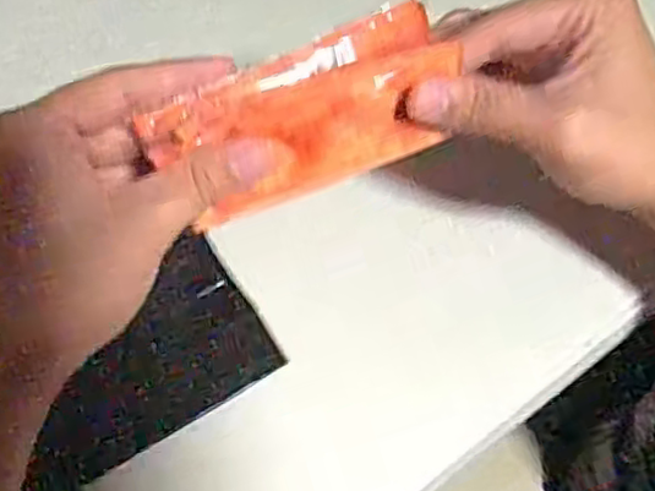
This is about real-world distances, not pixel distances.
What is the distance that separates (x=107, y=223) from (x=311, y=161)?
0.083 m

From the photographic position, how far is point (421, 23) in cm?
32.3

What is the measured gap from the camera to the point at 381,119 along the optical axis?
314 mm

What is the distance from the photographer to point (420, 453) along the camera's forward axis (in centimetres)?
40.9

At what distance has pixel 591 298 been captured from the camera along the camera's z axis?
395mm

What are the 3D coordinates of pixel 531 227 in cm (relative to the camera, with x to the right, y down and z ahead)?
(10.3, -0.9, 41.0)

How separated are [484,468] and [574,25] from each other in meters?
0.876

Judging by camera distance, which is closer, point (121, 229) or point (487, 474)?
point (121, 229)

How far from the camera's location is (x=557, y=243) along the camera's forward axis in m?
0.405

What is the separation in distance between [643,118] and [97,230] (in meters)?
0.220

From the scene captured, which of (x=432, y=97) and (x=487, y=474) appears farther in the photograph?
(x=487, y=474)

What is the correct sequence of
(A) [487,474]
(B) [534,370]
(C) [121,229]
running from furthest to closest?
(A) [487,474] > (B) [534,370] > (C) [121,229]

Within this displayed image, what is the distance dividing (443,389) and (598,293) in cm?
9.0

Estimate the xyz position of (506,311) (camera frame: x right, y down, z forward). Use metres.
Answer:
(0.091, 0.034, 0.411)

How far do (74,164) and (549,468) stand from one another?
3.046 ft

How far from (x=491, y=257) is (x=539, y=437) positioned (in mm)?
730

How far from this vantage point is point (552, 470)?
41.75 inches

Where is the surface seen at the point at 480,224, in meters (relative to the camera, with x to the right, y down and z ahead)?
(0.079, -0.011, 0.418)

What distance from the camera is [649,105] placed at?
1.090 ft

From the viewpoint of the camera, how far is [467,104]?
0.310 metres

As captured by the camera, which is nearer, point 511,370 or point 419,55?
point 419,55

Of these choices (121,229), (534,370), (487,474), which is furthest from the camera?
(487,474)

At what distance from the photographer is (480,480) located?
1.085m
